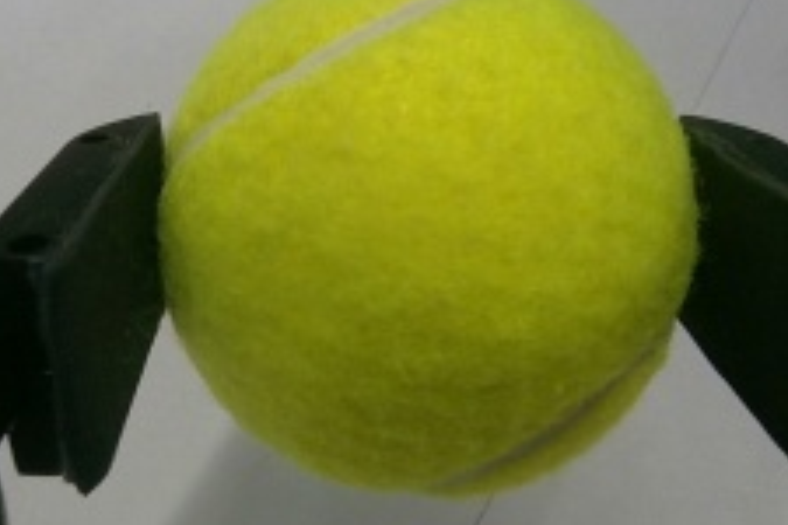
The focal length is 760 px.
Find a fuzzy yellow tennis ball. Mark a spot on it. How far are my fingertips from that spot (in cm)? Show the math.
Where the fingertips would meet: at (401, 201), depth ≈ 10.8 cm
Fuzzy yellow tennis ball: at (432, 208), depth ≈ 7.8 cm
Forward = object depth - fingertip depth = 7.8 - 10.8 = -3.0 cm
Right of the fingertips ≈ 0.2 cm
Down from the fingertips ≈ 0.2 cm
Total distance = √(forward² + right² + down²) = √((-3.0)² + 0.2² + 0.2²) = 3.0 cm
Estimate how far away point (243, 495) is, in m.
0.160
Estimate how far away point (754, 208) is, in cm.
9.1
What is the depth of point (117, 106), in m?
0.197
